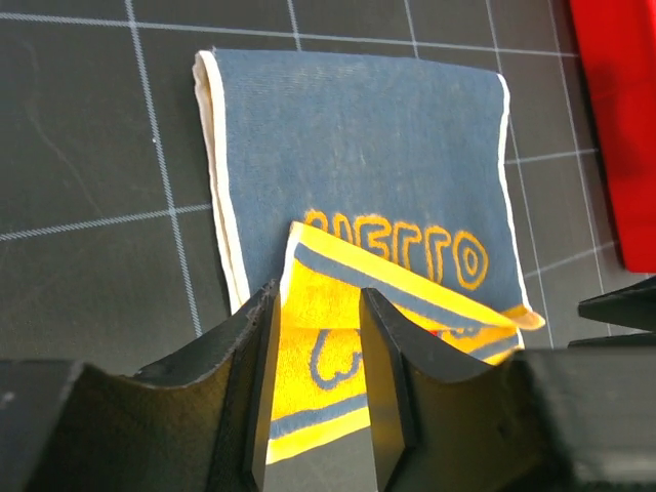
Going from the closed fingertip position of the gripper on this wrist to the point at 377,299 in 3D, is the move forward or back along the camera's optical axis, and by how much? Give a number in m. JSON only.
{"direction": "back", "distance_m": 0.019}

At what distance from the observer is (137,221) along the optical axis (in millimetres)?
221

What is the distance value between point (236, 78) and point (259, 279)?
12.2 centimetres

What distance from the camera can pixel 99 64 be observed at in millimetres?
217

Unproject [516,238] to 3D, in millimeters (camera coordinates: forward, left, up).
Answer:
(374, -174, 9)

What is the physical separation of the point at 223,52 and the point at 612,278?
0.46 meters

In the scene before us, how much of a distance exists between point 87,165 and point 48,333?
0.288 feet

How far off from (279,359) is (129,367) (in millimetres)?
82

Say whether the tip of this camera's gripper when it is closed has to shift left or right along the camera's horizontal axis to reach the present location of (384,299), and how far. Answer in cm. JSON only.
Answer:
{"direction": "right", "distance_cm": 2.1}

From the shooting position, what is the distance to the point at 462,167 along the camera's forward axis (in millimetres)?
345

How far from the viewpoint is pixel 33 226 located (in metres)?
0.20

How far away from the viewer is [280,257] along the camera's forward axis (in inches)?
9.91

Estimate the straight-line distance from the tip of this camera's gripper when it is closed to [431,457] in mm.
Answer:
89

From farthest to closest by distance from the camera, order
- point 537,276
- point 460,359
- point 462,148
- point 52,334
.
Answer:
1. point 537,276
2. point 462,148
3. point 52,334
4. point 460,359

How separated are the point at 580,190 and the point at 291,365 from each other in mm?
374

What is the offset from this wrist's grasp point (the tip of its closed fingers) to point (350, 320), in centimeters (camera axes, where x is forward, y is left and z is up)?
(11.2, -1.7, -2.8)

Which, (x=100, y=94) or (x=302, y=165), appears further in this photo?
(x=302, y=165)

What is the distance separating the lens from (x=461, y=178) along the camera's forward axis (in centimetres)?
34.4

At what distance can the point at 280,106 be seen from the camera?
0.858ft

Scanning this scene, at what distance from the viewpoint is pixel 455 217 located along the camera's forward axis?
1.096 feet

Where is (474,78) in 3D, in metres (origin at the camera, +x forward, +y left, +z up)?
(0.358, -0.130, 0.152)

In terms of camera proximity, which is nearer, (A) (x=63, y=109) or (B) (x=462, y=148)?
(A) (x=63, y=109)

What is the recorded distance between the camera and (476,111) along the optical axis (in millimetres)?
359

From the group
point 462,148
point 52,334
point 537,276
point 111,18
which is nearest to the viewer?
point 52,334

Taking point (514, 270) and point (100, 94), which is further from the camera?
point (514, 270)

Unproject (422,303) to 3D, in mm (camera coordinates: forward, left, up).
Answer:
(290, -68, -40)

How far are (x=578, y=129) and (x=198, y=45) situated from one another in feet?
1.33
